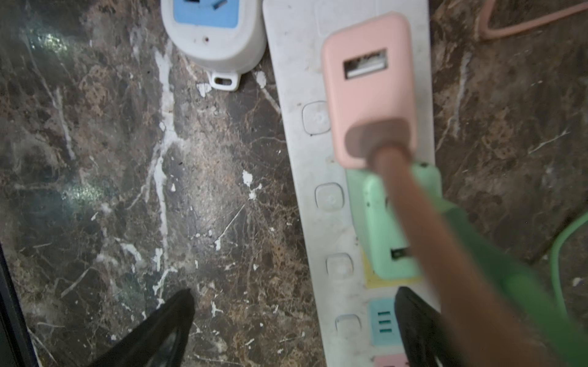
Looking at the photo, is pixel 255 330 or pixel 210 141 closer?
pixel 210 141

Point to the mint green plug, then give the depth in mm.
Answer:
(391, 235), 70 mm

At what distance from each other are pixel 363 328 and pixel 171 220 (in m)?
0.16

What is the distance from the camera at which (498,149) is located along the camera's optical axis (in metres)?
0.14

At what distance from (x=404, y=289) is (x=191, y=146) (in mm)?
151

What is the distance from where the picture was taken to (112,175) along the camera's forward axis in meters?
0.16

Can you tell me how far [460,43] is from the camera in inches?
4.90

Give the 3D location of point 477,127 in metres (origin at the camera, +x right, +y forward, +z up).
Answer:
(0.120, 0.134, 0.034)

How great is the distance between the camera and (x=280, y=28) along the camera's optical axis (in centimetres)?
10.3

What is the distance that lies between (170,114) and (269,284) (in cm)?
14.1

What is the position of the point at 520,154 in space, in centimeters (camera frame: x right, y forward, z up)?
(15.0, 13.5, 1.7)

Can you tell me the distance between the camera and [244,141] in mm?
144

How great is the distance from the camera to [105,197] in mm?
161

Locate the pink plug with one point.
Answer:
(368,91)

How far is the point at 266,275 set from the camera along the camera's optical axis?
165 mm

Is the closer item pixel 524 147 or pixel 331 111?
pixel 331 111

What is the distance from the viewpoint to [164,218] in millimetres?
161

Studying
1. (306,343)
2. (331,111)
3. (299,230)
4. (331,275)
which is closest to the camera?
(331,111)

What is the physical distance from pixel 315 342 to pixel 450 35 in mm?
230
